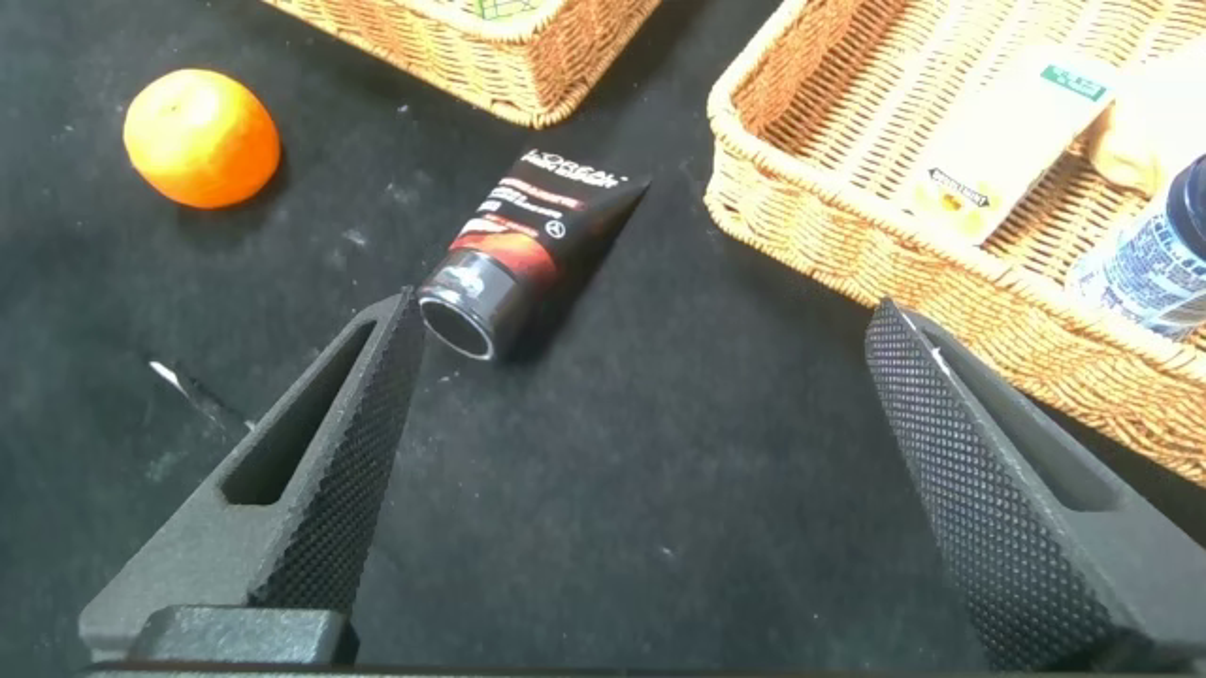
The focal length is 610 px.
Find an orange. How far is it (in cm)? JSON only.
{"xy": [202, 140], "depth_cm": 32.3}
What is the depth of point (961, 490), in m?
0.093
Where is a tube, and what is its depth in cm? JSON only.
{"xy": [551, 215], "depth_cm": 29.4}
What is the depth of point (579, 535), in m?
0.265
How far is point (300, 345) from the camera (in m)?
0.319
